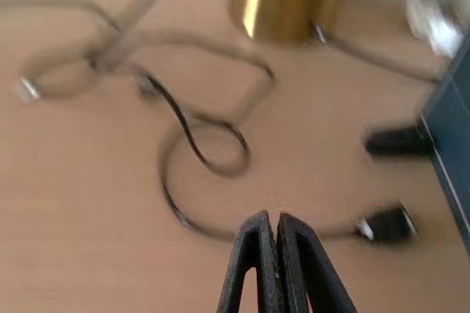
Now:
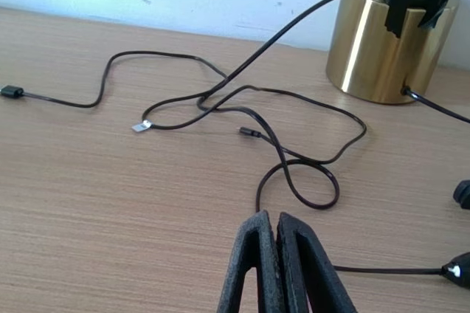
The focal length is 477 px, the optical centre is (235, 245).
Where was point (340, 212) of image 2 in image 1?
[251, 174]
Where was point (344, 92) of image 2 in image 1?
[248, 34]
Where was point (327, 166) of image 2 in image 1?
[237, 127]
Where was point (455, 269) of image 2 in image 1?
[366, 227]
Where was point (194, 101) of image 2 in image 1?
[83, 58]
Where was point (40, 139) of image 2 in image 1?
out of view
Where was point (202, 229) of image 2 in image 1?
[104, 207]
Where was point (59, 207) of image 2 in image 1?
out of view
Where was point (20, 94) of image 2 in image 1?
out of view
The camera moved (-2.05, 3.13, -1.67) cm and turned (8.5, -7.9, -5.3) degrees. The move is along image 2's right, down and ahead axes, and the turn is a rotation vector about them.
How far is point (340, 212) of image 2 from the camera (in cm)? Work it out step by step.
In image 1: (251, 174)
Lens distortion: small
Without the rotation = (251, 174) rotated by (-8.5, 7.9, 5.3) degrees = (320, 250)
Disparity in y = 250 - 212 = 38 px
Pixels from centre = 250 - 245 = 5 px
Depth = (focal length × move down - pixels from centre × move ahead) / disparity = (477 × 3.13 - 5 × (-1.67)) / 38 = (1493.01 - (-8.35)) / 38 = 1501.36 / 38 = 39.5 cm
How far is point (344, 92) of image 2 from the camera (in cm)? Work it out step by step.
In image 1: (248, 34)
Lens distortion: small
Without the rotation = (248, 34) rotated by (-8.5, 7.9, 5.3) degrees = (328, 116)
Disparity in y = 116 - 92 = 24 px
Pixels from centre = 116 - 245 = -129 px
Depth = (focal length × move down - pixels from centre × move ahead) / disparity = (477 × 3.13 - (-129) × (-1.67)) / 24 = (1493.01 - 215.43) / 24 = 1277.58 / 24 = 53.2 cm
